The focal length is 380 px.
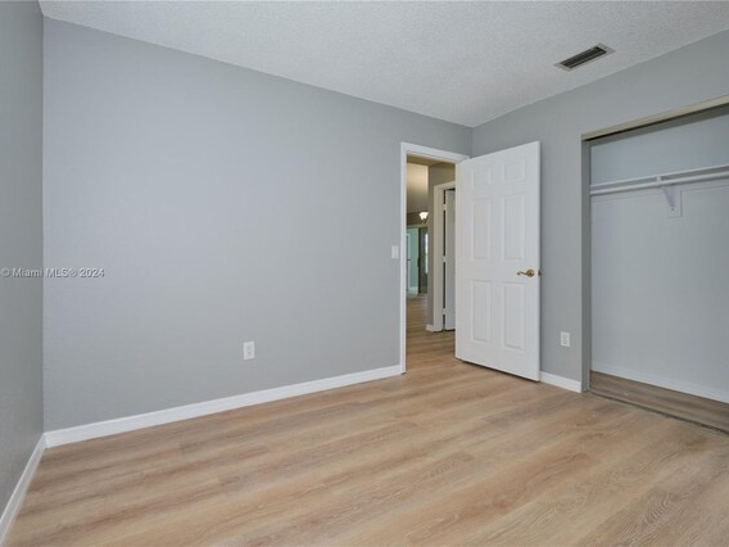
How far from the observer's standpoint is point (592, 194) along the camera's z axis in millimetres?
3549

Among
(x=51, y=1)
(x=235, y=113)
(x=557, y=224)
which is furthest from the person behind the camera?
(x=557, y=224)

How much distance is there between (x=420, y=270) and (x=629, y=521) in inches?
412

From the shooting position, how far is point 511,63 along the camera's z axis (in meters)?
2.80

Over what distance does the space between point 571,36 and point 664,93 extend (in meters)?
0.85

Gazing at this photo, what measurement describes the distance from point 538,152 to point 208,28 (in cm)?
267

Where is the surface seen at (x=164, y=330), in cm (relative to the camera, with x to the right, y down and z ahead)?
(-130, 37, 246)

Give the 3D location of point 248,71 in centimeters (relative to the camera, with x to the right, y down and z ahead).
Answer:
(-85, -147, 277)

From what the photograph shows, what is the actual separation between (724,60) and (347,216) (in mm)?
2639

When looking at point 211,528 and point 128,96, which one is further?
point 128,96

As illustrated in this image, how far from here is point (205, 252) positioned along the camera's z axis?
2.60 m

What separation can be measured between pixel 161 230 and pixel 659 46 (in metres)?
3.50

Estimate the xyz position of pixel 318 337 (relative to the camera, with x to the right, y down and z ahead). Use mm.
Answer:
(-377, 517, 3119)

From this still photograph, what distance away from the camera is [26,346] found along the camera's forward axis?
69.7 inches

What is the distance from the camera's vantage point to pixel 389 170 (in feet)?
11.5

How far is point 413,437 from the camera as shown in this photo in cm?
231

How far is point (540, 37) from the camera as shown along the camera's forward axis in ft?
8.14

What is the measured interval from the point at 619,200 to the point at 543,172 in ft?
2.24

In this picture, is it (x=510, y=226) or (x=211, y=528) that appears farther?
(x=510, y=226)

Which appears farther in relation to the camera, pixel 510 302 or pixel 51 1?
pixel 510 302

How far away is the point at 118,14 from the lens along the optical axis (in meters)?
2.13

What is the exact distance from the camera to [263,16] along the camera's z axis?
2190 millimetres

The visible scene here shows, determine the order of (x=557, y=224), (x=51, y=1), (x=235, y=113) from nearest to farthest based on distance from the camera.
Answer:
(x=51, y=1) < (x=235, y=113) < (x=557, y=224)
